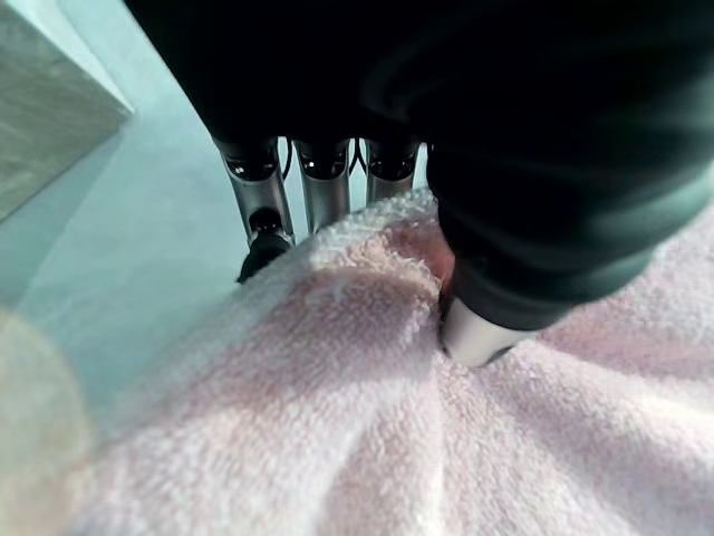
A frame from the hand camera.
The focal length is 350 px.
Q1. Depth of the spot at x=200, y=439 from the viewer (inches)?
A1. 4.3 inches

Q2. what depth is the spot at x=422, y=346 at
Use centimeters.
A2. 12.6 centimeters

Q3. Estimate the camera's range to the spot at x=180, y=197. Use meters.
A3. 0.183 meters

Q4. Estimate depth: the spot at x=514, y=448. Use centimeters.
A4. 12.0 centimeters

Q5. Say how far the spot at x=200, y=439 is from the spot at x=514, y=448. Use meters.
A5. 0.103 meters

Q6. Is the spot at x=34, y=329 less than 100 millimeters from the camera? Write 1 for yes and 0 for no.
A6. 0

